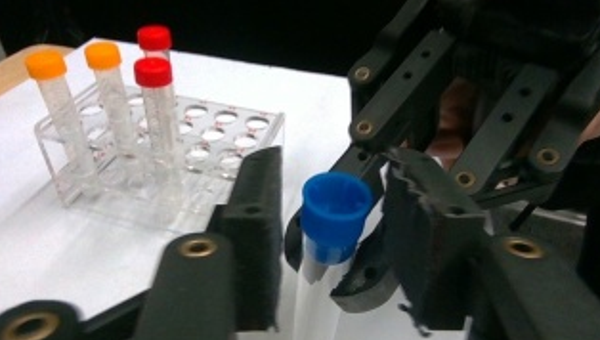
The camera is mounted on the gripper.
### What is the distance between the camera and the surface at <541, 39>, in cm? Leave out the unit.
12.9

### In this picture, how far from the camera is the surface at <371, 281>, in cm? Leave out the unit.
11.4

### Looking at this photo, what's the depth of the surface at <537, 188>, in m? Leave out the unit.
0.113

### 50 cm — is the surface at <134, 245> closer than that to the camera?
yes

